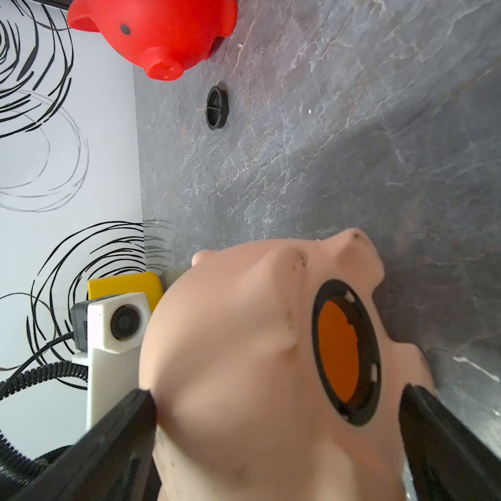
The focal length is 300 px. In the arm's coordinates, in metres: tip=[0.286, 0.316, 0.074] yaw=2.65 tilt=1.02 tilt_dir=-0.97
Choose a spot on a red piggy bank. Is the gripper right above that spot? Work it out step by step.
Red piggy bank: at (159, 8)
Spot straight below the gripper: (294, 405)
Offset right in the picture: about -0.150 m
Offset up in the picture: about 0.185 m
Picture right, in the arm's axes = (cos(yaw), sin(yaw)) = (cos(2.65), sin(2.65)) = (-0.882, 0.472)
Picture up, in the arm's axes = (-sin(yaw), cos(yaw)) = (-0.472, -0.882)
Move = offset right * picture right + offset up * picture up = -0.150 * (-0.882, 0.472) + 0.185 * (-0.472, -0.882) = (0.045, -0.234) m
Target = tip + move = (0.286, 0.316) + (0.045, -0.234) = (0.331, 0.082) m
Length of the move = sqrt(0.045^2 + (-0.234)^2) = 0.238 m
Lined up (within 0.02 m)? 0.238 >= 0.02, so no
